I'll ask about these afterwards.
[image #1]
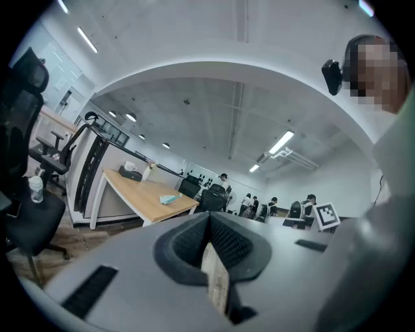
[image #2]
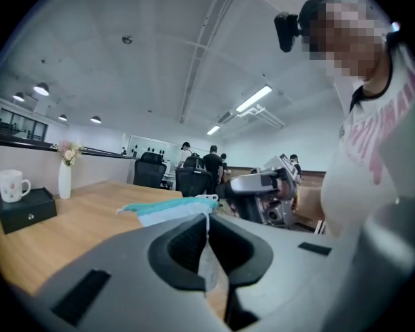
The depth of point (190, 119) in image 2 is 16.1 ft.
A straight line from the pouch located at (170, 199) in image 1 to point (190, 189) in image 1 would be 5.0 ft long.
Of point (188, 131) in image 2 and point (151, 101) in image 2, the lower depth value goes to point (151, 101) in image 2.
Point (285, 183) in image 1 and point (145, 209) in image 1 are 15.6 ft apart.
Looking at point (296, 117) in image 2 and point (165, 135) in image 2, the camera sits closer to point (296, 117) in image 2.
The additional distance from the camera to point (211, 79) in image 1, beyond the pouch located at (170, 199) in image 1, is 4.6 ft.
